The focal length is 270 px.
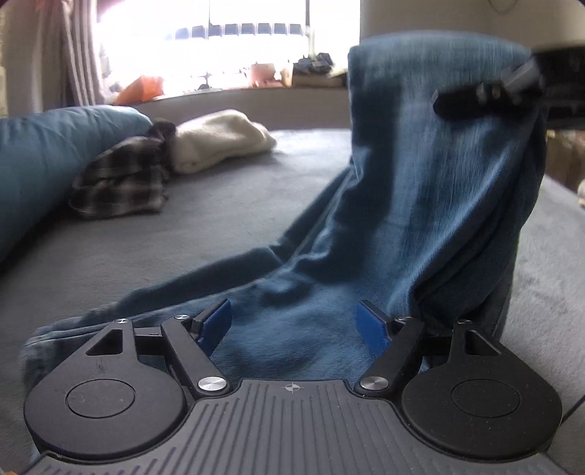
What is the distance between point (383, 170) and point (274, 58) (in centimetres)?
207.6

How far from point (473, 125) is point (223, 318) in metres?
0.16

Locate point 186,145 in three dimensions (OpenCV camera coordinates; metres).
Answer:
(-0.211, -0.188, 0.486)

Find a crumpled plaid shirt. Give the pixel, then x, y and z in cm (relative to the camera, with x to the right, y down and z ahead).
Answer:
(121, 179), at (-29.2, -10.3, 38.7)

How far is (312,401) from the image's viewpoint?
56mm

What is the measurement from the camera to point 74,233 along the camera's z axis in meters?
0.30

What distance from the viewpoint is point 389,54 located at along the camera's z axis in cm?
15.4

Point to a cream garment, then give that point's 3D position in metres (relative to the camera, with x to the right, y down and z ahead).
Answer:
[219, 141], at (-0.148, -0.200, 0.511)

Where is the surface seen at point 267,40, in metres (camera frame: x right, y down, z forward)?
(-0.200, -1.532, 1.669)

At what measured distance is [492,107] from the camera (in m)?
0.09

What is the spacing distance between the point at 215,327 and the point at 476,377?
101 mm

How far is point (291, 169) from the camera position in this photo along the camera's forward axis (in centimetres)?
48.2

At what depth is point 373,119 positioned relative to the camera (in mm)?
176

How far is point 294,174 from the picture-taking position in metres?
0.46

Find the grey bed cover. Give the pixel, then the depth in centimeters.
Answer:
(205, 227), 31.8 centimeters

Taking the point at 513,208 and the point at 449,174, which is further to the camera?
the point at 449,174

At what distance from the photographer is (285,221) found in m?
0.32

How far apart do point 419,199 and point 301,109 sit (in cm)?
142.3

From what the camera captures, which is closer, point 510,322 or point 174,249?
point 510,322

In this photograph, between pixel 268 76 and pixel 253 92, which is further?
pixel 268 76
